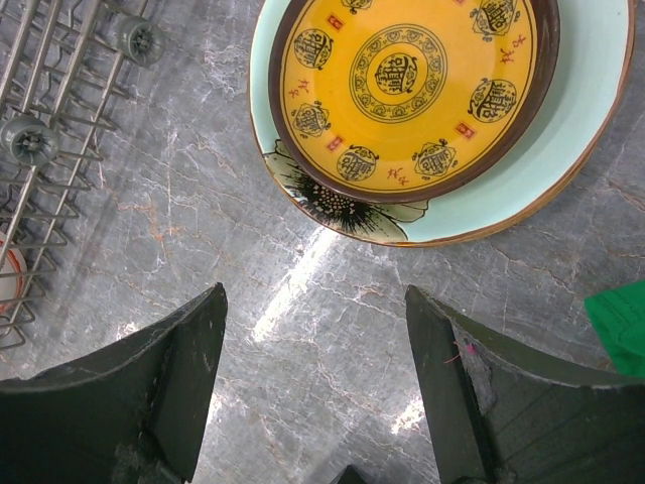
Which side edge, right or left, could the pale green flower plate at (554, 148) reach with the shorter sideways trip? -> right
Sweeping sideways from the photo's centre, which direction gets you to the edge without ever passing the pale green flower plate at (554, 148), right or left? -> left
